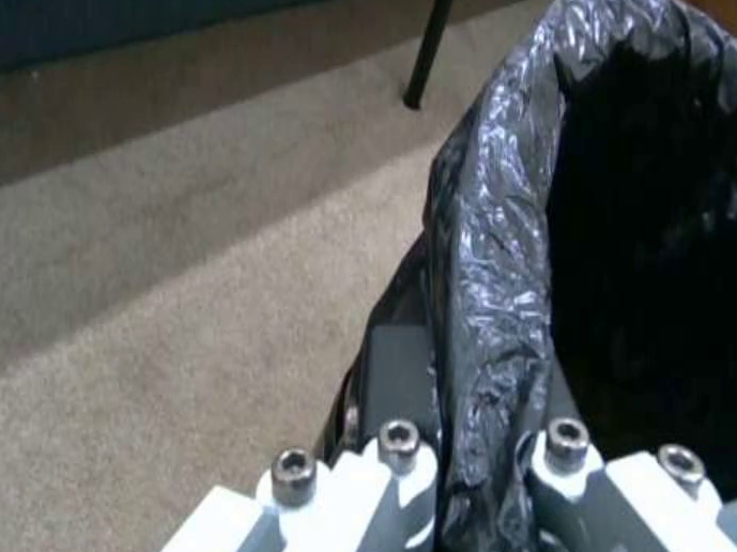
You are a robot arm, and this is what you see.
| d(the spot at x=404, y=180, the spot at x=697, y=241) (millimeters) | 527 |
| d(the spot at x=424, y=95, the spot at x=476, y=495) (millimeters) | 776 |
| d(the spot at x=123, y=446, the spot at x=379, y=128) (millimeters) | 461 |
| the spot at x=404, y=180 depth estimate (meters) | 0.716 |
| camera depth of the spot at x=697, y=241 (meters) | 0.203 |
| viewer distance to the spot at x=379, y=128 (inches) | 29.6 |
